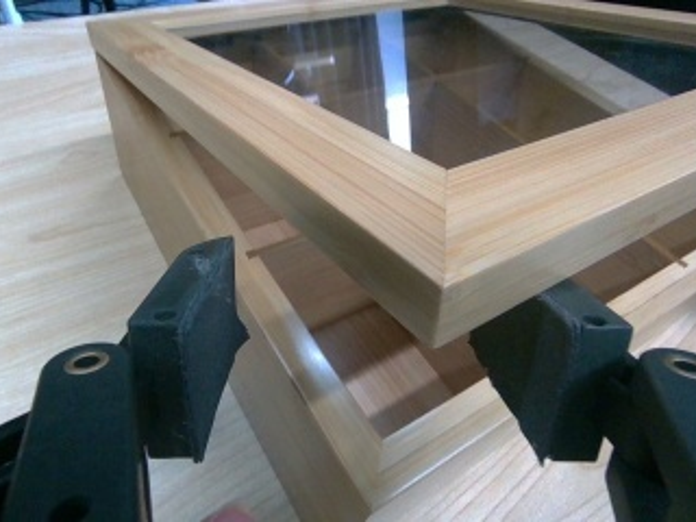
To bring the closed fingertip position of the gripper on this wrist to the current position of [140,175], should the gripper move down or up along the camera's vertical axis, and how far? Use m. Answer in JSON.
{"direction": "up", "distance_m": 0.048}

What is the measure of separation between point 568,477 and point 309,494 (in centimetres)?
11.1

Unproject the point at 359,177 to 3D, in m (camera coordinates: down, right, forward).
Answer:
(-0.015, 0.002, 0.085)

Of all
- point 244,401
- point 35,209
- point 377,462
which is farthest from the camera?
point 35,209

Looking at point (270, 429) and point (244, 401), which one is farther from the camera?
point (244, 401)

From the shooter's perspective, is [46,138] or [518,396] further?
[46,138]

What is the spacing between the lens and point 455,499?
17.9 centimetres

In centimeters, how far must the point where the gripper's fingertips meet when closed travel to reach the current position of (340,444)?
3.6

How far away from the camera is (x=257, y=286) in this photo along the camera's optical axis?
0.441 feet

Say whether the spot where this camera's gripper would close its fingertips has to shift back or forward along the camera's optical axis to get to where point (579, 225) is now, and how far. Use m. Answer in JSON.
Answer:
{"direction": "back", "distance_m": 0.037}

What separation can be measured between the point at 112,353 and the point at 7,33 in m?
0.41

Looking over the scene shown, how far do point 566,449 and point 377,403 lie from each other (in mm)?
124

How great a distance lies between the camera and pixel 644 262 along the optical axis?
0.629ft

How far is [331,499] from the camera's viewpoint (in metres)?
0.12

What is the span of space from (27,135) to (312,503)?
0.902ft

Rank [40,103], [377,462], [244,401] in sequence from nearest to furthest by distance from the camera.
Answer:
[377,462]
[244,401]
[40,103]

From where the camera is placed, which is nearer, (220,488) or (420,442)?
(420,442)

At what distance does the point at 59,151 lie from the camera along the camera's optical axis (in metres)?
0.27

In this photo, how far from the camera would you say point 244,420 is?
0.18 metres

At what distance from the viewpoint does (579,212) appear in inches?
3.12

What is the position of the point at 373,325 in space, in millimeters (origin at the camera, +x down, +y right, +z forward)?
(30, 11, 220)

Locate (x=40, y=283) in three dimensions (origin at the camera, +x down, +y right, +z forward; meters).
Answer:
(0.011, -0.144, 0.209)

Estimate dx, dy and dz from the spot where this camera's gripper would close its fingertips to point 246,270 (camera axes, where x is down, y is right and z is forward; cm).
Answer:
(-0.5, -3.0, 2.1)

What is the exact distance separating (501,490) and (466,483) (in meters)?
0.01

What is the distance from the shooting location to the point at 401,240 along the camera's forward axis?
72 mm

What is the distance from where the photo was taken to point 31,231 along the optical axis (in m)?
0.23

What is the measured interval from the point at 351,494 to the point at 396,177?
7.5 cm
